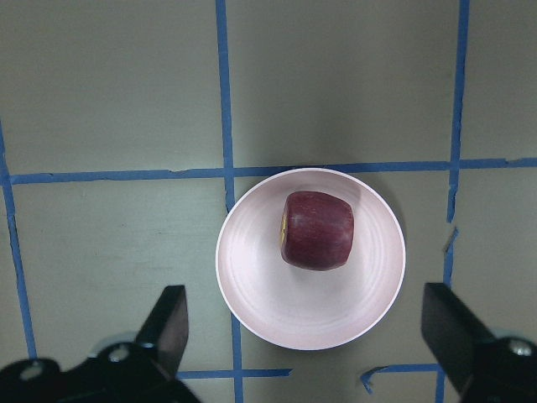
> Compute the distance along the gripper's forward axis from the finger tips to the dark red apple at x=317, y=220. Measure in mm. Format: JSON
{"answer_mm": 191}
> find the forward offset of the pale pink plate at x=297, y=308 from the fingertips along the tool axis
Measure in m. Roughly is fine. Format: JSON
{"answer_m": 0.26}
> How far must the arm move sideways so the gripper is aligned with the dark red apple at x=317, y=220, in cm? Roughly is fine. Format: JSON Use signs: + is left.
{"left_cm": -2}
